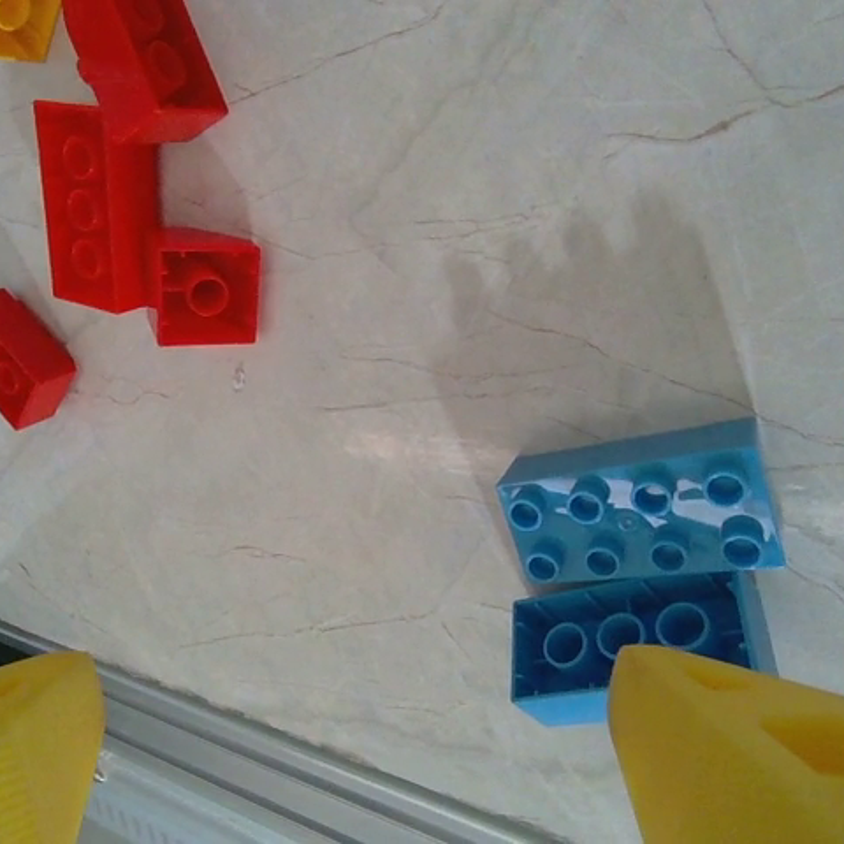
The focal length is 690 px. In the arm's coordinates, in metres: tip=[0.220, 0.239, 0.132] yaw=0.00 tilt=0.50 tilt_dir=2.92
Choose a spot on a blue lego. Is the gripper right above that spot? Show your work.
Blue lego: pixel (676, 502)
Going straight down, the gripper lands at: (556, 415)
Offset right in the image ≈ 0.033 m
Offset up in the image ≈ -0.011 m
Image right, in the arm's axes = (cos(yaw), sin(yaw)) = (cos(0.00), sin(0.00)) = (1.000, 0.000)
Image up, in the arm's axes = (-sin(yaw), cos(yaw)) = (0.000, 1.000)
Move = offset right * image right + offset up * image up = 0.033 * (1.000, 0.000) + (-0.011) * (0.000, 1.000) = (0.033, -0.011) m
New position = tip + move = (0.220, 0.239) + (0.033, -0.011) = (0.253, 0.228) m
Length of the move = sqrt(0.033^2 + (-0.011)^2) = 0.035 m
Lined up (within 0.02 m)? 0.035 >= 0.02, so no
